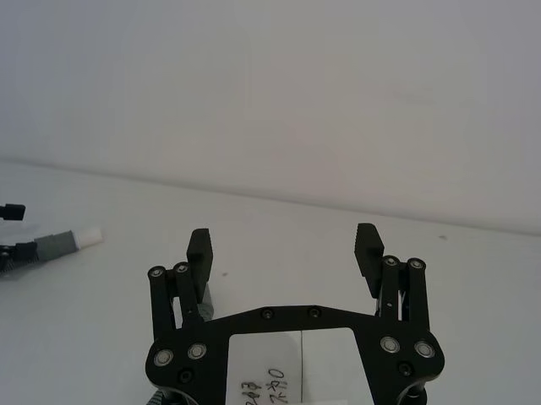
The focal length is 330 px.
Prompt: Compute the depth of the spot at column 363, row 142 in camera coordinates.
[a] 83.7 cm [b] 21.4 cm [c] 42.3 cm [d] 165.6 cm
Response: c

Prompt: Is the spot at column 450, row 104 or is the spot at column 268, row 213 the farther one from the camera?
[a] the spot at column 268, row 213 [b] the spot at column 450, row 104
Response: a

Prompt: depth from camera for the spot at column 224, row 132
[a] 20.5 cm [b] 45.1 cm [c] 99.1 cm
Response: b

Prompt: Compute the depth of the spot at column 428, row 148 in camera coordinates.
[a] 11.1 cm [b] 21.4 cm [c] 5.7 cm [d] 41.3 cm
Response: d

Prompt: I'm wondering how far the spot at column 268, row 213 is from the spot at column 500, row 131.
[a] 30.1 cm [b] 63.0 cm
Response: a

Prompt: distance from camera to the spot at column 95, row 256?
[a] 37.0 cm [b] 176.2 cm [c] 80.7 cm [d] 384.6 cm
Response: a

Prompt: Depth of the spot at column 500, row 131 from the viewer?
[a] 12.7 cm [b] 22.3 cm [c] 39.0 cm
Response: c

